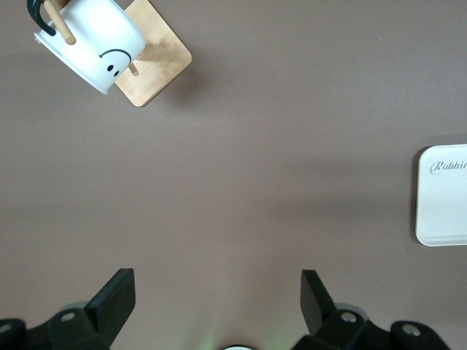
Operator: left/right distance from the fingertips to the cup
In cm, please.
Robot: left 13.3 centimeters
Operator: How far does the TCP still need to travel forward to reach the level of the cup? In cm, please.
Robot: 17.1 centimeters
